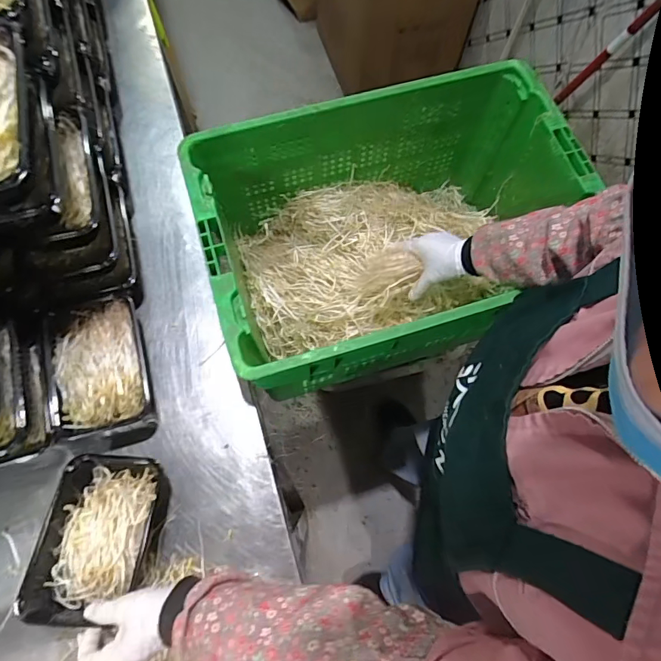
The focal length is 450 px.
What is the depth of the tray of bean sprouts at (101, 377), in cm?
62.9
